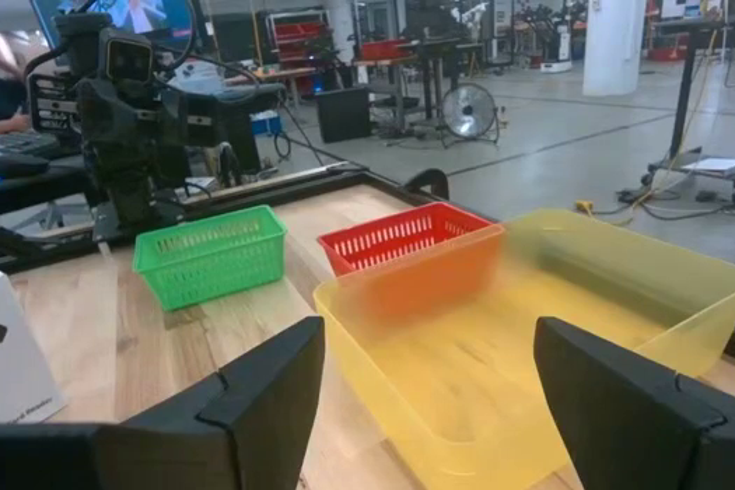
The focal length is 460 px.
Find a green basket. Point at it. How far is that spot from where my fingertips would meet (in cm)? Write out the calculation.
Where the fingertips would meet: at (432, 332), depth ≈ 10.9 cm
Green basket: at (207, 258), depth ≈ 46.0 cm
Ahead = object depth - fingertip depth = 46.0 - 10.9 = 35.1 cm
Right of the fingertips ≈ -19.3 cm
Down from the fingertips ≈ -1.5 cm
Distance = √(ahead² + right² + down²) = √(35.1² + (-19.3)² + (-1.5)²) = 40.1 cm
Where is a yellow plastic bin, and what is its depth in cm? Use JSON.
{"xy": [437, 366], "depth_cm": 34.9}
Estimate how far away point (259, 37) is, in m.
4.35
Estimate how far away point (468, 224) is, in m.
0.47
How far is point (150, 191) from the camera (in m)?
0.67
